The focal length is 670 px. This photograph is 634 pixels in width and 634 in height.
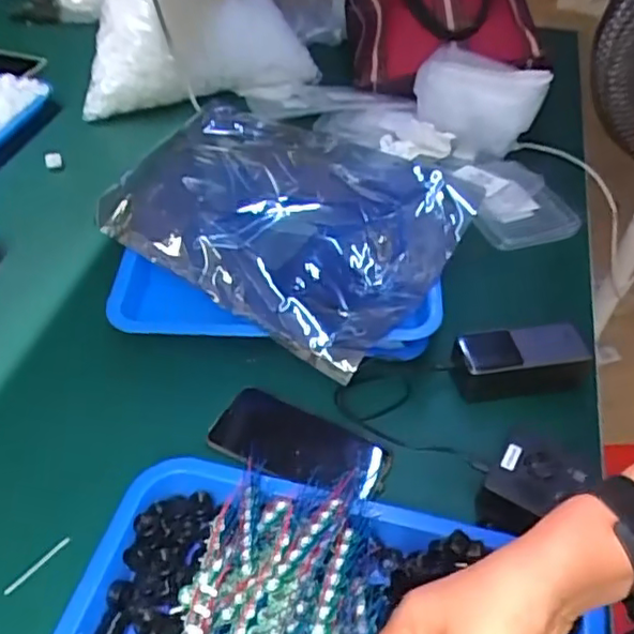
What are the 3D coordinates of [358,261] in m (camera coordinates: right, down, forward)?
(0.043, -0.058, 0.707)

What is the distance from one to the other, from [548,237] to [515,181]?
94 mm

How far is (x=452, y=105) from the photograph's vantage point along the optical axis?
0.877 meters

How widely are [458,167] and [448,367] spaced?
0.352m

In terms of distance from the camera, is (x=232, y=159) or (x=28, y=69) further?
(x=28, y=69)

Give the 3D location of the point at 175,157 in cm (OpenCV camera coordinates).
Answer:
(-15.8, -17.8, 74.8)

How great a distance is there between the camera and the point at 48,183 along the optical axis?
0.867 m

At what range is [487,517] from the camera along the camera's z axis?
576 millimetres

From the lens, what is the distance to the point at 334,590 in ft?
1.535

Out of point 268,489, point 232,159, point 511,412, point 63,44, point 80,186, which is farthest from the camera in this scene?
point 63,44

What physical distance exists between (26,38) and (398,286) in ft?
2.582

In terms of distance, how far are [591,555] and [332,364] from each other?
0.303 meters

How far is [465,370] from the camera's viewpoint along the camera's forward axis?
26.66 inches

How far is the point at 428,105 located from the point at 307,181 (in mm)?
252

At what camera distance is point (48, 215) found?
847 mm

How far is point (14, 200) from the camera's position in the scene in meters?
0.823

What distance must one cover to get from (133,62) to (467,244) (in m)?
0.513

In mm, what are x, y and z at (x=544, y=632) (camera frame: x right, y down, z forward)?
(117, 162, 345)

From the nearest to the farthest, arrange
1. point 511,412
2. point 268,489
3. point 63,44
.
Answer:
point 268,489 < point 511,412 < point 63,44

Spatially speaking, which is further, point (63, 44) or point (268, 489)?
point (63, 44)

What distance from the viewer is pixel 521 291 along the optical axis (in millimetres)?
896

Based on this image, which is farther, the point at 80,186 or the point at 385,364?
the point at 80,186

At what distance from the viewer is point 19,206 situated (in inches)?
32.50
